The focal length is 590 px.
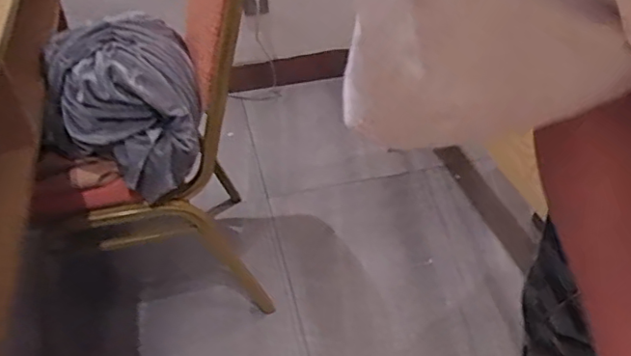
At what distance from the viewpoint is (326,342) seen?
1.31 m

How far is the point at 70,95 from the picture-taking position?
101.9 centimetres

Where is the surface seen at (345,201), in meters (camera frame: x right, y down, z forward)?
(0.078, 0.060, 1.531)

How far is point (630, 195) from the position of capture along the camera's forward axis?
330 millimetres

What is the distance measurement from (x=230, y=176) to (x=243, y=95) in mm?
365

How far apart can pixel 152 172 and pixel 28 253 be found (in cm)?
25.6

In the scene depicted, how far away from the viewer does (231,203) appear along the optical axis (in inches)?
66.13

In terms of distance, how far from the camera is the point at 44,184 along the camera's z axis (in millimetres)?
1031

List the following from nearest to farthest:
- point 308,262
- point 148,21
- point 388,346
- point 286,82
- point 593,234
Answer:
point 593,234
point 148,21
point 388,346
point 308,262
point 286,82

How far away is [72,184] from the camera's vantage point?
106.6 cm

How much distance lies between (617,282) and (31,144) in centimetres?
83.0

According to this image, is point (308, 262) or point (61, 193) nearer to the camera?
point (61, 193)

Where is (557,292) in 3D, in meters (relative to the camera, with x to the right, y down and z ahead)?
(0.203, 0.097, 0.498)

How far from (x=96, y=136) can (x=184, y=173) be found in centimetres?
16.4

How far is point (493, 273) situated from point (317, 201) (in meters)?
0.51

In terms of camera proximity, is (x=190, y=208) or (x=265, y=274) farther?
(x=265, y=274)

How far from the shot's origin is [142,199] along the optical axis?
1.08 metres

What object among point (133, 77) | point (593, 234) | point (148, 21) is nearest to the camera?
point (593, 234)

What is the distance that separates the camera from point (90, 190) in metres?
1.07

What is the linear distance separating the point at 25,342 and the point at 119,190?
458 mm

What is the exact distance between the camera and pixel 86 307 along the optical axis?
138.0cm

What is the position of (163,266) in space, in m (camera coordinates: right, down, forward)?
(-0.380, 0.222, 1.490)
